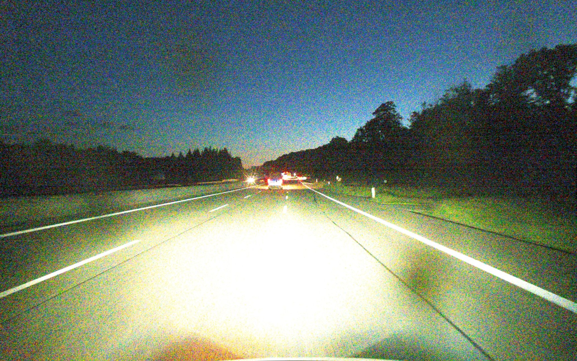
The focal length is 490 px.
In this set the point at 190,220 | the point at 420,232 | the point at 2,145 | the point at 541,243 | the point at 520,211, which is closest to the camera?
the point at 541,243

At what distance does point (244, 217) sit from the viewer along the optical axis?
67.9ft

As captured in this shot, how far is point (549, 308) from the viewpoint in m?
6.07

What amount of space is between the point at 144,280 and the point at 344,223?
11435 mm

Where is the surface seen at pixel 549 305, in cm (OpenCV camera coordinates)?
(333, 159, 631)

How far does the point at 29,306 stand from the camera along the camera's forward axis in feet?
19.4

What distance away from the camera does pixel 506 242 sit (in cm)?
1303

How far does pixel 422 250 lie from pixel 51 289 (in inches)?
302

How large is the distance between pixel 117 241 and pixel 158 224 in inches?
185

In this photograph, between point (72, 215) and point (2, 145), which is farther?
point (2, 145)

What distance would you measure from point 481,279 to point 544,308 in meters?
1.92

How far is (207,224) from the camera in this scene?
16.8m

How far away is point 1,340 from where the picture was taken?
4.63 m

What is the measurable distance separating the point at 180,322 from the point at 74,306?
4.95ft

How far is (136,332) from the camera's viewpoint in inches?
194

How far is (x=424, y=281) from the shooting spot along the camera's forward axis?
25.3ft

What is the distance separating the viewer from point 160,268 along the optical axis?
332 inches

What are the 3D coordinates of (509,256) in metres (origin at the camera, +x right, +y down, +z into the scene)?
(4.61, 1.61, 10.36)

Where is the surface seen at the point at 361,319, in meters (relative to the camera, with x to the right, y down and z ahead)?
(0.78, 1.55, 5.56)

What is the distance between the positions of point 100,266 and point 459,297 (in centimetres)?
601

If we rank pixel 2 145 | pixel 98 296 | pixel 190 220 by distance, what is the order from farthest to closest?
1. pixel 2 145
2. pixel 190 220
3. pixel 98 296

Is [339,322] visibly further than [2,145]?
No

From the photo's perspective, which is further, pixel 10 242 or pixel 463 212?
pixel 463 212
